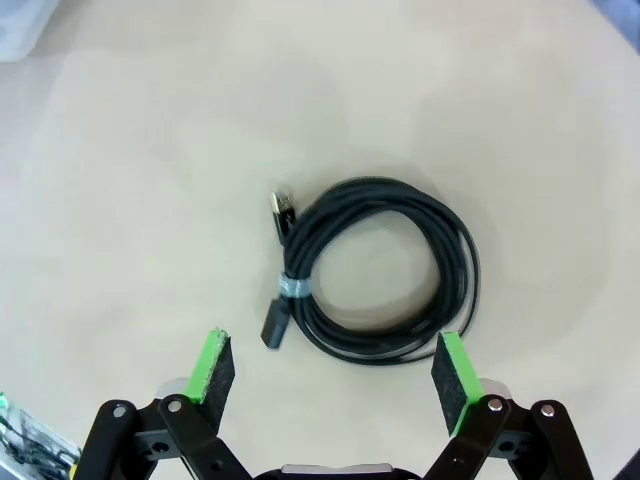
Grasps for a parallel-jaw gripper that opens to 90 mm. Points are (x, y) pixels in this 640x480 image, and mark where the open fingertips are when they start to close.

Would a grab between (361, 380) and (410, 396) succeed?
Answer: No

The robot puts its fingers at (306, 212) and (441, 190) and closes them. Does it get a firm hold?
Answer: No

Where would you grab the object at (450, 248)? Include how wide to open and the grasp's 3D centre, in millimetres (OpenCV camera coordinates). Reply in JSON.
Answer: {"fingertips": [[261, 213], [368, 250]], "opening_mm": 69, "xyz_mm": [-4, -10, 223]}

